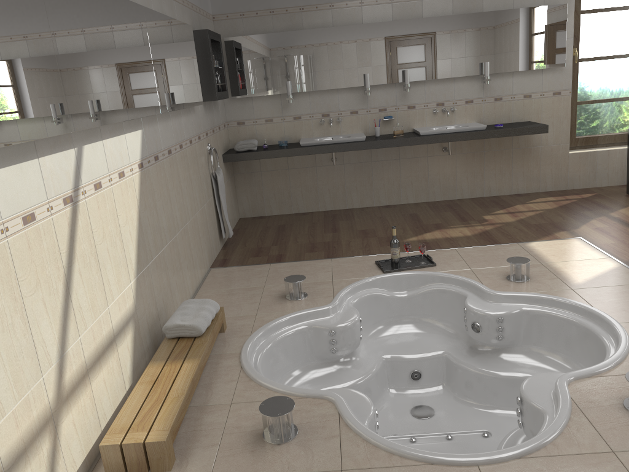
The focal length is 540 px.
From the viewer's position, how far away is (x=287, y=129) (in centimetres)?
584

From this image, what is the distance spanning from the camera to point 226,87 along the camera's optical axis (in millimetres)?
5244

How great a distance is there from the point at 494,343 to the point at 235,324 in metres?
1.61

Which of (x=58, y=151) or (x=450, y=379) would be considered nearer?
(x=58, y=151)

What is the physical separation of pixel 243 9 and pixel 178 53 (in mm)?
2043

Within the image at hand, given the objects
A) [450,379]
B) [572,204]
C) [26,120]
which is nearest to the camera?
[26,120]

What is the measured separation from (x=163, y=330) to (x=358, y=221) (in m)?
2.93

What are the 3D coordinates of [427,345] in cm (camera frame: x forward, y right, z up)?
(372, 77, -74)

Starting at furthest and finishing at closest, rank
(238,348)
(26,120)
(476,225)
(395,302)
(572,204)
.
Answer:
(572,204) → (476,225) → (395,302) → (238,348) → (26,120)

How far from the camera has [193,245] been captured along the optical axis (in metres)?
4.05

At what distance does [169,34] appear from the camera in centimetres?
357

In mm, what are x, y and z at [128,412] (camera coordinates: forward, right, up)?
(2294, -782, -744)

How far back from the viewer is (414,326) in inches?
154

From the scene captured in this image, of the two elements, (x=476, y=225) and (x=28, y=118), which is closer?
(x=28, y=118)

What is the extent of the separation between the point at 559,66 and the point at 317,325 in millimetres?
3994

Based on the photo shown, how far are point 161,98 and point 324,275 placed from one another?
170 cm

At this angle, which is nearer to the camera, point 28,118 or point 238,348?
point 28,118

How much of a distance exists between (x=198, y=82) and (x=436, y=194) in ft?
9.61

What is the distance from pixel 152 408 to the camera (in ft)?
7.57

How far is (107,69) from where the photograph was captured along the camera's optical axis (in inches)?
98.4

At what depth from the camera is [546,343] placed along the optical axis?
332cm

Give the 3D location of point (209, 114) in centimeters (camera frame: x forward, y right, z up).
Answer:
(498, -96, 111)

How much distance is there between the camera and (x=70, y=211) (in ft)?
7.22
